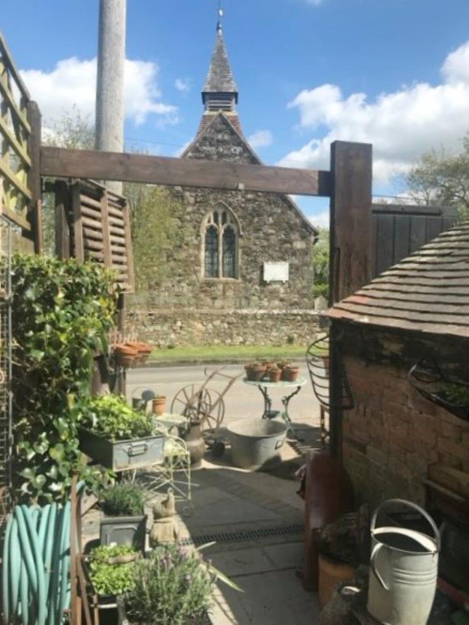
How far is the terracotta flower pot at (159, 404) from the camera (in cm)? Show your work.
Edges: (158, 395), (158, 416)
Real size ≈ 33.2 cm
Size in pixels = 416 − 395 = 21 px
Focal length ≈ 530 px
Distance = focal length × real size ÷ size in pixels = 530 × 33.2 ÷ 21 = 837.9 cm
